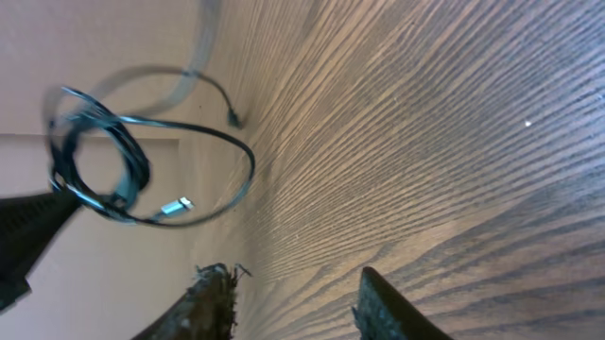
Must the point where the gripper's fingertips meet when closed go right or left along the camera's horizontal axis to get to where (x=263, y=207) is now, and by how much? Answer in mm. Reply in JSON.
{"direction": "left", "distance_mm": 40}

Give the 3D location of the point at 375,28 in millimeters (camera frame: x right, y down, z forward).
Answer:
(41, -76, 167)

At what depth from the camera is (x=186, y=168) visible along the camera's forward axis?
87.9cm

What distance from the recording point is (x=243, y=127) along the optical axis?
0.384 metres

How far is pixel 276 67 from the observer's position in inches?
11.27

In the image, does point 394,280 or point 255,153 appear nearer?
point 394,280

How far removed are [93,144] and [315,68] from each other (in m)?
0.975

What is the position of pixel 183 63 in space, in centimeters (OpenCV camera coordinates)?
(-27.9, -25.2, 73.5)

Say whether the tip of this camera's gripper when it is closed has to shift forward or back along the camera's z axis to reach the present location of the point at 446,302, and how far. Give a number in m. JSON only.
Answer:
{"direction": "forward", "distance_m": 0.041}

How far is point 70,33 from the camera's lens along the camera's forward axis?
0.602 metres

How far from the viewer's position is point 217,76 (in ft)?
1.610

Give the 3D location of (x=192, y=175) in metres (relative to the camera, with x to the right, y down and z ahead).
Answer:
(-0.277, 0.017, 0.789)

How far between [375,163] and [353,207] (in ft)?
0.114

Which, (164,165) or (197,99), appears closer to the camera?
(197,99)

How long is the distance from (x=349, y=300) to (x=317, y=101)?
5.49 inches

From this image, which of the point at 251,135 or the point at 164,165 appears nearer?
the point at 251,135

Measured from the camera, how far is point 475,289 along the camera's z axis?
0.405 ft

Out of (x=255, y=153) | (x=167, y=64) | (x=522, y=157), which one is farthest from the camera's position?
(x=167, y=64)

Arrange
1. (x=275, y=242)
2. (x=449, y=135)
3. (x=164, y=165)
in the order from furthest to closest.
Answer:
1. (x=164, y=165)
2. (x=275, y=242)
3. (x=449, y=135)

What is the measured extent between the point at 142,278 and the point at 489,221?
967 millimetres

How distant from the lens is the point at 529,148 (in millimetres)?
103

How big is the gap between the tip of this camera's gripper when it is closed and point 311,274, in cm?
15.9

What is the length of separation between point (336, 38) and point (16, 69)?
78.7cm

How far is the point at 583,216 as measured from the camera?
0.301 ft

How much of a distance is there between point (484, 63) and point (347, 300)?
0.522 feet

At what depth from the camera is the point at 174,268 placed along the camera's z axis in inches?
36.43

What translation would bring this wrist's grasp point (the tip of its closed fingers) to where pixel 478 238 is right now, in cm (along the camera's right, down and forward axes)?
(7.1, -0.7, 2.6)
